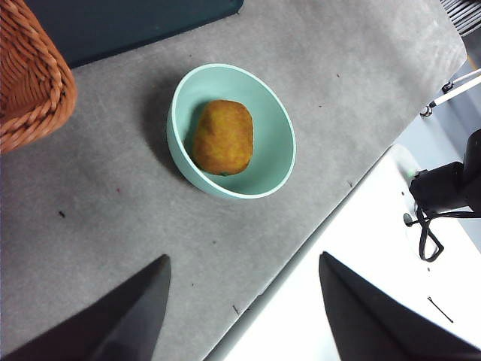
(1) Do we move right or left to line up with the teal-green bowl seen at (x=274, y=128)?
Solution: Right
(2) Relative to the hand, does the brownish-orange fruit seen at (x=223, y=137) fall on the left or right?
Solution: Left
(3) Along the approach direction, how far must the gripper still advance to reach the teal-green bowl seen at (x=274, y=128) in centimetres?
Solution: ~22.6cm
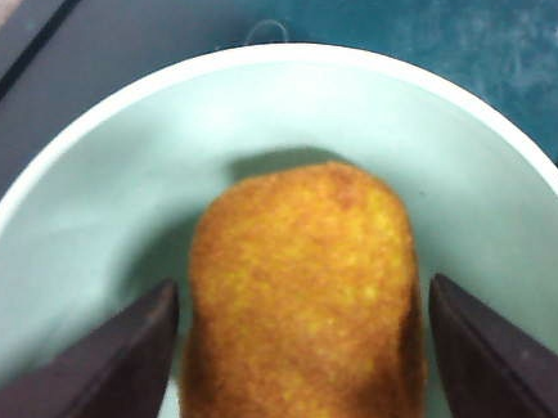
(4) Do we move right or left to line up with the bowl seen at (x=52, y=218)?
Solution: Left
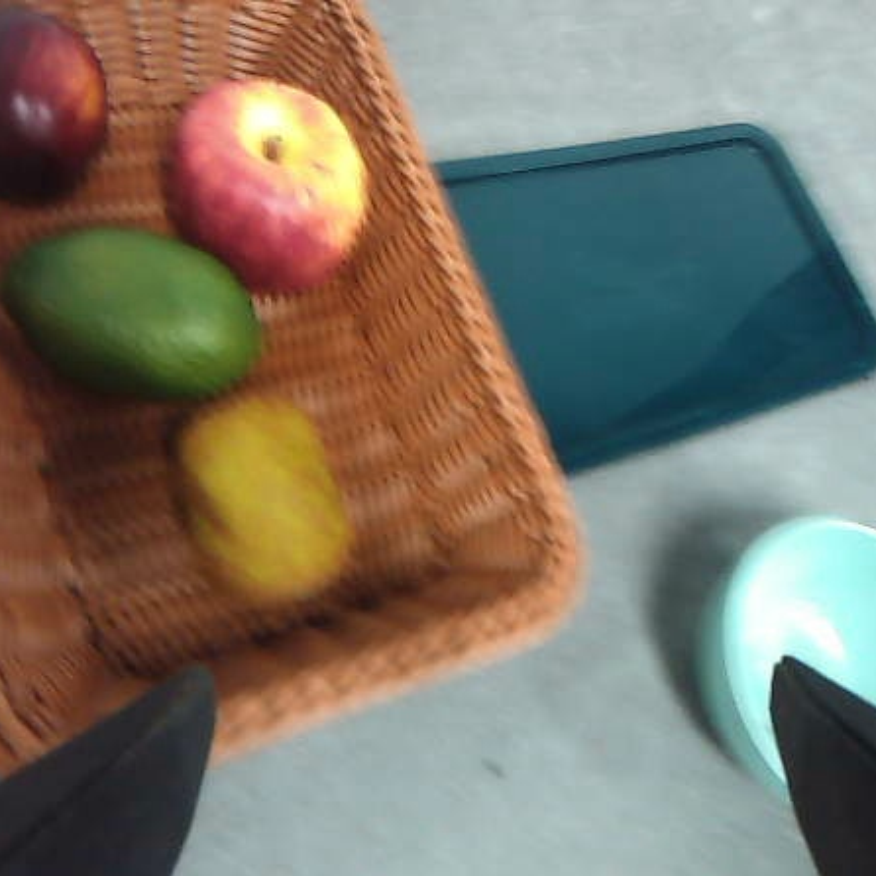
(5) Do we move right or left to line up with the green fruit seen at (x=134, y=313)?
Solution: Left
